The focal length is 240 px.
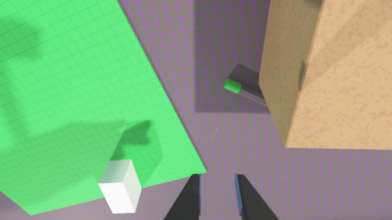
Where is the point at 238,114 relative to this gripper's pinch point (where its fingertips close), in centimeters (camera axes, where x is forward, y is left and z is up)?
(11.0, -3.0, 3.2)

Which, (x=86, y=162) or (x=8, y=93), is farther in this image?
(x=86, y=162)

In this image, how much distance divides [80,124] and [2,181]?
15.9 cm

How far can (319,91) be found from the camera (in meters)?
0.122

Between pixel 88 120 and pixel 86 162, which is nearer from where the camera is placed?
pixel 88 120

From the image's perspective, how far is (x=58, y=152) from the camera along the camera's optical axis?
274 millimetres

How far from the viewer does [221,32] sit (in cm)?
19.5

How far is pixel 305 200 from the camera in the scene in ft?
1.001

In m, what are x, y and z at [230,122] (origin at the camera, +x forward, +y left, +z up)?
(0.244, -0.036, -0.013)

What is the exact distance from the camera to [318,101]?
4.91 inches

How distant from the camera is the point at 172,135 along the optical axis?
0.831ft

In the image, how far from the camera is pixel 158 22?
0.193 meters

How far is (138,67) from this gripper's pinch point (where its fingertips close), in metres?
0.129

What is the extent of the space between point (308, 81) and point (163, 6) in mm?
125

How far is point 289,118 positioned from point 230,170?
0.526ft

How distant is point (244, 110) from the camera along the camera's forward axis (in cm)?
23.5

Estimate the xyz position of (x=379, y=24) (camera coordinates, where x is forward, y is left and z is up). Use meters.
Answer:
(0.103, -0.079, 0.037)

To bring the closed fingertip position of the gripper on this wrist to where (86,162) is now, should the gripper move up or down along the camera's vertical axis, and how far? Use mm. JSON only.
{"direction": "down", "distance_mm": 25}

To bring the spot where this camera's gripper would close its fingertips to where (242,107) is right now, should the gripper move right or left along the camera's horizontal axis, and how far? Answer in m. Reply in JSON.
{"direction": "right", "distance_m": 0.034}

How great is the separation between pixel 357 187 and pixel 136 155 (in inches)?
10.52

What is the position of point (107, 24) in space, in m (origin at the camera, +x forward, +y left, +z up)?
(0.194, 0.072, 0.069)

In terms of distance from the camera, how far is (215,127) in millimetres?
248

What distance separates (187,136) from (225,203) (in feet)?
0.403

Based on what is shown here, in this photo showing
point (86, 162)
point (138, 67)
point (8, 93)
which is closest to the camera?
point (138, 67)

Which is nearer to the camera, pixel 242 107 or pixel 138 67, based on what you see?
pixel 138 67

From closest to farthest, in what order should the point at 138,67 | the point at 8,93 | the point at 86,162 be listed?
the point at 138,67 → the point at 8,93 → the point at 86,162
